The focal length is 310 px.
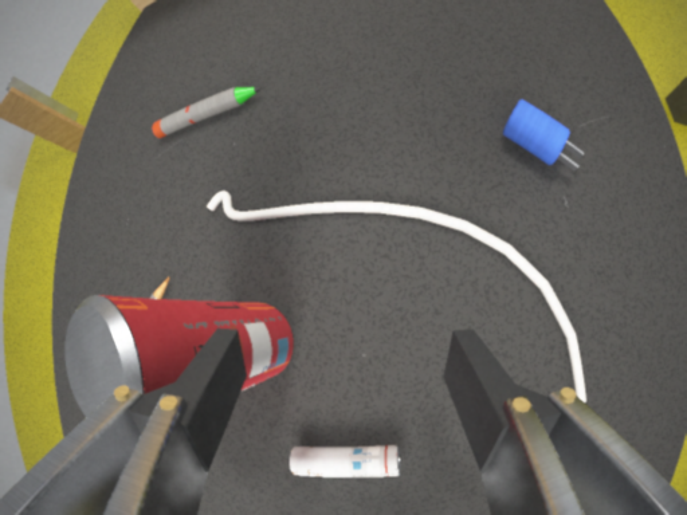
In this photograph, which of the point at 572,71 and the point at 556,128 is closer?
the point at 556,128

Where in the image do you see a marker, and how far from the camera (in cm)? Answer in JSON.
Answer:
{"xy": [203, 110], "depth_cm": 23.4}

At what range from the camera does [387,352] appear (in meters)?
0.185

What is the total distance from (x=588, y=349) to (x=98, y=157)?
53.7cm

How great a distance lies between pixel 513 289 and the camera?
172 mm

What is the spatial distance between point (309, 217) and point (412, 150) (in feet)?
0.281

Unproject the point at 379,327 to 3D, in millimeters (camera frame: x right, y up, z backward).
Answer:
(22, -44, -188)

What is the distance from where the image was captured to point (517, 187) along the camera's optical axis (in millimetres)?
180

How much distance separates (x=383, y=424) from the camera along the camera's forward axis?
0.178 meters

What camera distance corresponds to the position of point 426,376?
0.581ft

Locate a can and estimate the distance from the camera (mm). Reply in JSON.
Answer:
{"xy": [164, 342], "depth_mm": 89}

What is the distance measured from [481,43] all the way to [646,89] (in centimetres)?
17.7

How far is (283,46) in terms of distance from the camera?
24.4 centimetres

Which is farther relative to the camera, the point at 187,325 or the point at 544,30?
the point at 544,30

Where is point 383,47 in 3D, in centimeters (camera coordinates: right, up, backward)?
(3.4, 18.0, -21.9)

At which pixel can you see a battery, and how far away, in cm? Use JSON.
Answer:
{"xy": [346, 462], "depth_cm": 16.1}

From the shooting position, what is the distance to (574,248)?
16.5 centimetres

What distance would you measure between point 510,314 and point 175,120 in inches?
12.56

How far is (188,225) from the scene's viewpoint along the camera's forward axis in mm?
235

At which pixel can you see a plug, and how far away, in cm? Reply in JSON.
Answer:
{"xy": [540, 134], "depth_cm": 15.7}

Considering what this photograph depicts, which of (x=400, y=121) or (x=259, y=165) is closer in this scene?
(x=400, y=121)
